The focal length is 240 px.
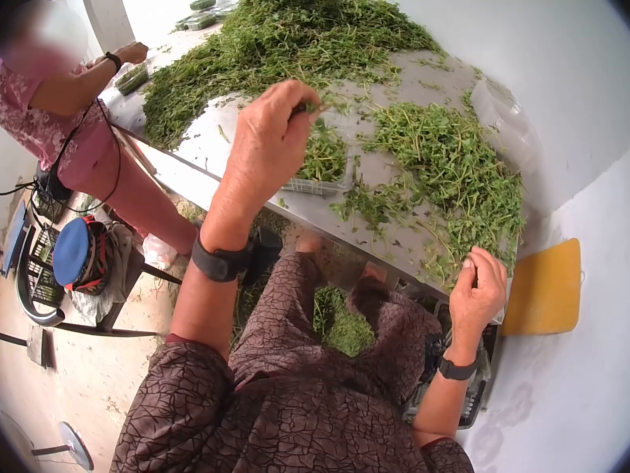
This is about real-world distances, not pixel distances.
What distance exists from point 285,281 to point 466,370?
35.0 centimetres

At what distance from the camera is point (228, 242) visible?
197mm

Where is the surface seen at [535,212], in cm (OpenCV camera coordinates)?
(103.5, -11.4, 78.3)

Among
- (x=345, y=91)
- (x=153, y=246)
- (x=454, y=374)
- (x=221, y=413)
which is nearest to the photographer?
(x=221, y=413)

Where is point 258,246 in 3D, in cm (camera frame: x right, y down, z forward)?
(-5.8, 1.0, 24.6)

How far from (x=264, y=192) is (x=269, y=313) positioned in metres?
0.308

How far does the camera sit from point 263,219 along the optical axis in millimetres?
969

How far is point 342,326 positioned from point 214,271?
85.4 cm

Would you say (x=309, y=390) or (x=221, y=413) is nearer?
(x=221, y=413)

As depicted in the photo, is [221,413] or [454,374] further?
[454,374]

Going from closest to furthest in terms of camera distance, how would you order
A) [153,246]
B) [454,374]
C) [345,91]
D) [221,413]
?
[221,413] < [454,374] < [345,91] < [153,246]

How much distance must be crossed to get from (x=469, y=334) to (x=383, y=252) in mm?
165

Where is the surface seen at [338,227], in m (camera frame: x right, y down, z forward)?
(0.031, -0.012, 0.320)

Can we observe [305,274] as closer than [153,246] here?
Yes

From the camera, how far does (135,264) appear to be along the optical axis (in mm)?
637

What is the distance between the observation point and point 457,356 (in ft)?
0.844

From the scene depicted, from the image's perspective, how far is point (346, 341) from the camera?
924 millimetres

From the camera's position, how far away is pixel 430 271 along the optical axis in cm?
30.2

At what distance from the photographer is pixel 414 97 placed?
1.411 feet

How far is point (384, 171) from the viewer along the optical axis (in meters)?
0.362

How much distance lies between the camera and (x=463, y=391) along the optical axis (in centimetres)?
25.2

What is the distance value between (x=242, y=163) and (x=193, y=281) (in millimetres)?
121

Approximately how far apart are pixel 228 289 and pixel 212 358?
0.079 m
